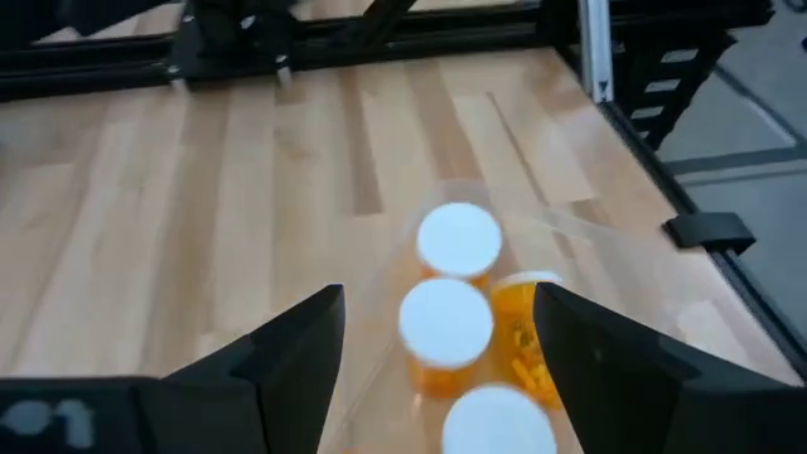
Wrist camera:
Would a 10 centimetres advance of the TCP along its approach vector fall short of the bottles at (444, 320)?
No.
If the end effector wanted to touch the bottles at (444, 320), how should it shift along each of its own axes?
0.7 centimetres right / 4.9 centimetres down / 6.8 centimetres forward.
